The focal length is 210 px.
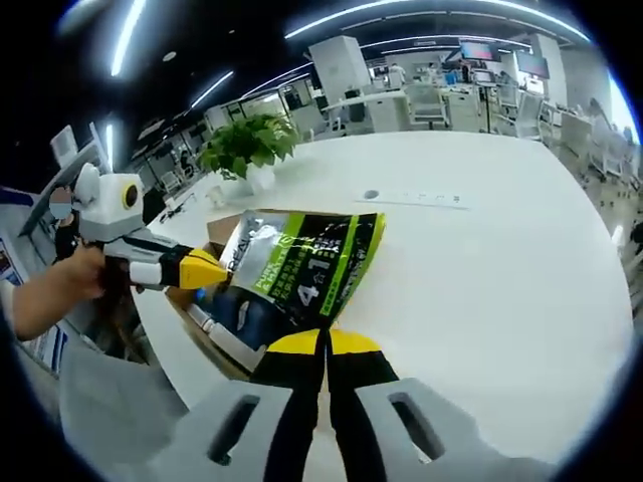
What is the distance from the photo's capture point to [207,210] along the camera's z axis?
859mm

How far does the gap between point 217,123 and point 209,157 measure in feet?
20.651

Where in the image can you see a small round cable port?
[372, 194]

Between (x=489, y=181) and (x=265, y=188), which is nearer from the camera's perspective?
(x=489, y=181)

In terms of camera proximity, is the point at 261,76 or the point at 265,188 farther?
the point at 261,76

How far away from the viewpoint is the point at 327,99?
4786 mm

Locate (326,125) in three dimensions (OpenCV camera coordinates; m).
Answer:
(0.063, -1.906, 3.228)

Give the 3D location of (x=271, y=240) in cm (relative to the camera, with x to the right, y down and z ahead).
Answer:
(-4.4, 0.3, 18.3)

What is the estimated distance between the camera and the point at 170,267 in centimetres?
15.1

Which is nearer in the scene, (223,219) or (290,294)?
(290,294)

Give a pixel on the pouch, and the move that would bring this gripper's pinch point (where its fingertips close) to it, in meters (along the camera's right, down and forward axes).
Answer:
(301,271), offset (-0.026, -0.030, 0.027)

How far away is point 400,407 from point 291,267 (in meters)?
0.127

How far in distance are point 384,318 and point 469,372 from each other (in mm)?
142

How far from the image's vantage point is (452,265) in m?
0.287

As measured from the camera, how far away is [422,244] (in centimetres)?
34.2

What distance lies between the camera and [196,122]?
5.069m

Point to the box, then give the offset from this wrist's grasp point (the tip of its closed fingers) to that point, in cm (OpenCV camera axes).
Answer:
[223,339], offset (-14.3, 8.2, 11.0)

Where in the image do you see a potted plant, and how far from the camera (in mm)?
(245, 146), 627 mm

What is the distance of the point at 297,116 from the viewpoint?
9.620 feet

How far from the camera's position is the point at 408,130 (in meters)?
2.779

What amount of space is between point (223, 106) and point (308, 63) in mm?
2844
